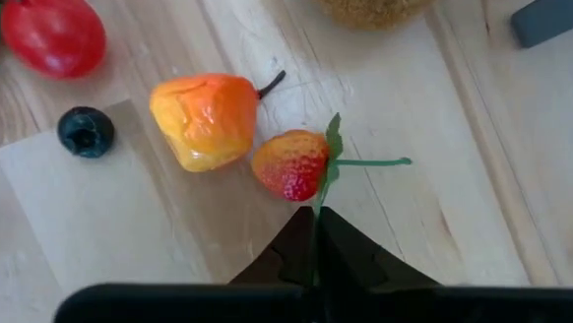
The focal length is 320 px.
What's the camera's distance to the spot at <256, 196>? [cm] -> 11.3
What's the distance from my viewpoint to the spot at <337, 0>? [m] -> 0.097
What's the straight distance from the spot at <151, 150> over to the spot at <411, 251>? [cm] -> 10.1
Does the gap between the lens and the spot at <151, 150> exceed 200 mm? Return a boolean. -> false
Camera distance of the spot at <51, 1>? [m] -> 0.085
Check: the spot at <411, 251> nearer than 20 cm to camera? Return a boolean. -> true
